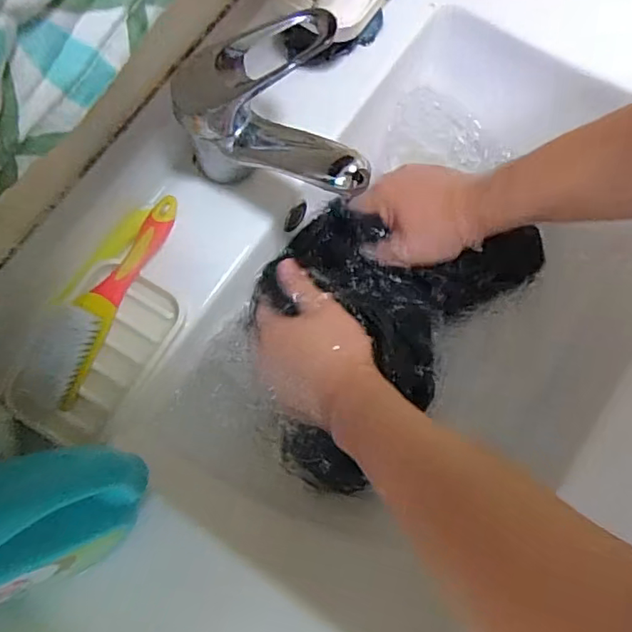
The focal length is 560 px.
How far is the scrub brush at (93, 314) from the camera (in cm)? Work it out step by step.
Edge pixels: (163, 197), (44, 407)
Physical size parallel to the image plane ≈ 17.6 cm
Size in pixels = √((163 − 44)² + (407 − 197)²) = 241 px
Distance = focal length × physical size ÷ size in pixels = 560 × 17.6 ÷ 241 = 40.9 cm
